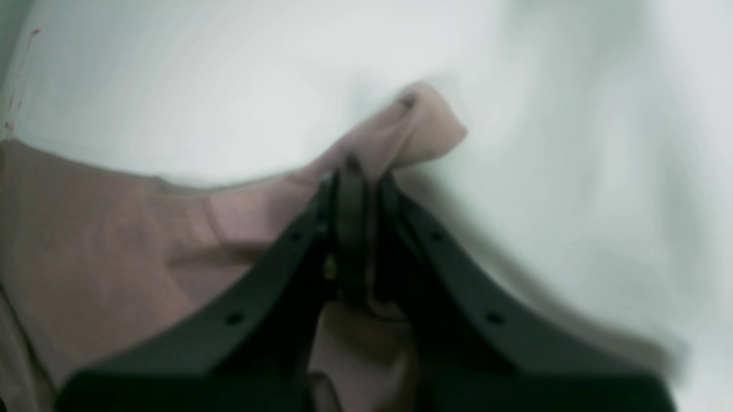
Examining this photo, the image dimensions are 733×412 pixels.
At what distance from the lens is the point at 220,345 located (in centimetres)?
5.1

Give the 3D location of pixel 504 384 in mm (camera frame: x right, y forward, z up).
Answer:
(17, 38, -22)

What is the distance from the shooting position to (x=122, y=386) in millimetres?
38

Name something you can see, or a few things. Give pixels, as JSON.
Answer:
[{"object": "T-shirt", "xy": [86, 230]}]

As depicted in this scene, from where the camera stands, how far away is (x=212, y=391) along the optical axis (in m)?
0.04

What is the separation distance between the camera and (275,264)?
0.242 ft

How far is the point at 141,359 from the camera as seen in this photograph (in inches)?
1.91

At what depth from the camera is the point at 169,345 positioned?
2.02 inches

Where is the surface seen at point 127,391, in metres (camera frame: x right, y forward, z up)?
(-0.029, 0.038, -0.022)

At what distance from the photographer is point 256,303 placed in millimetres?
62

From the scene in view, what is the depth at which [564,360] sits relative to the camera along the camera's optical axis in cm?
4.9
